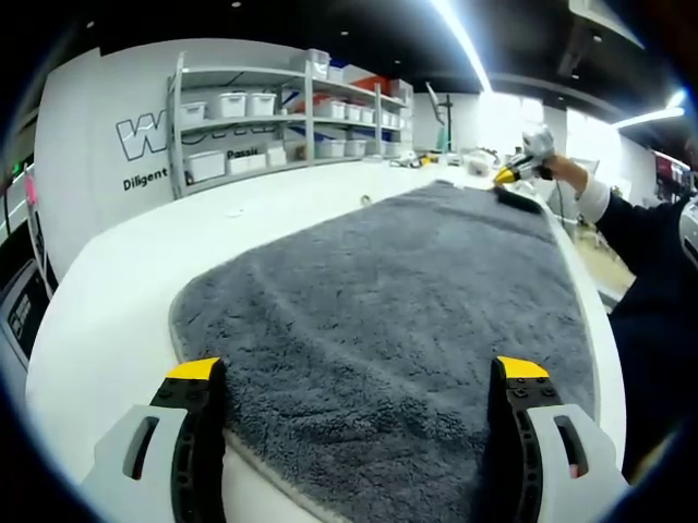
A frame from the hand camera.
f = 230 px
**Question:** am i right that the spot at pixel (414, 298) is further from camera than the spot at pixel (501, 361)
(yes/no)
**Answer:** yes

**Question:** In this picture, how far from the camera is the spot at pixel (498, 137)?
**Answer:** roughly 430.3cm

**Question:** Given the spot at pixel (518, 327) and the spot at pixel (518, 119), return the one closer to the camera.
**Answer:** the spot at pixel (518, 327)

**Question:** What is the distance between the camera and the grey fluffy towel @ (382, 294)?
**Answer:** roughly 17.0cm

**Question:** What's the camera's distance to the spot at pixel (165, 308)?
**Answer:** roughly 15.1cm

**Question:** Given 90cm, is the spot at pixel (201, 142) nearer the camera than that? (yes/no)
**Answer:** no

